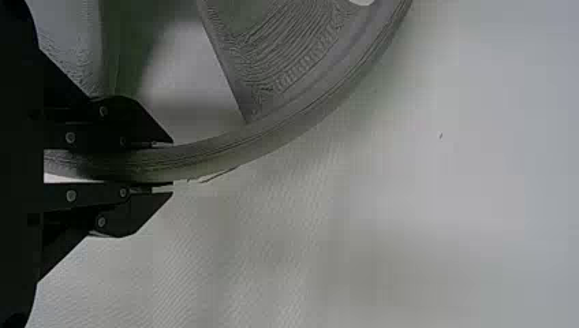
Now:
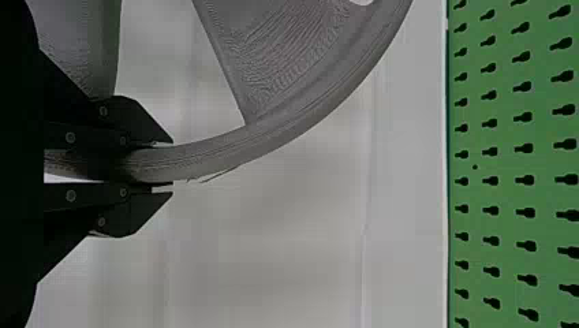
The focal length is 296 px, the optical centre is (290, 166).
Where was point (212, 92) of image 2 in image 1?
[393, 116]
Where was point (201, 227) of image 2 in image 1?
out of view
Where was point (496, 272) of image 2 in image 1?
out of view
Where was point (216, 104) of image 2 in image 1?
[398, 139]
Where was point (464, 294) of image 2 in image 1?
out of view
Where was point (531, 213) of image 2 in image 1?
out of view
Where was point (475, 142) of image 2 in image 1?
out of view
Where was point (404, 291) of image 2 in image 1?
out of view
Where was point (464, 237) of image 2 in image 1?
out of view
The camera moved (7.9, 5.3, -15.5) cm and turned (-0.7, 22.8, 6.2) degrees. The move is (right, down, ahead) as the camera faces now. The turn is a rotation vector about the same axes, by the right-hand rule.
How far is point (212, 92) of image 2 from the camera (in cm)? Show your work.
Match in image 1: (393, 116)
Lens distortion: small
Without the rotation = (393, 116) rotated by (0.7, -22.8, -6.2) degrees = (266, 111)
Parallax in x = 266 - 212 = 54 px
Pixels from centre = 266 - 290 = -24 px
Depth = (focal length * move right - pixels from centre * move ahead) / parallax = (296 * 7.9 - (-24) * (-15.5)) / 54 = (2338.4 - 372) / 54 = 1966.4 / 54 = 36.4 cm
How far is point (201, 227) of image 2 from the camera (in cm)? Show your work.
Match in image 1: out of view, so can't triangulate
Depth: about 34.3 cm
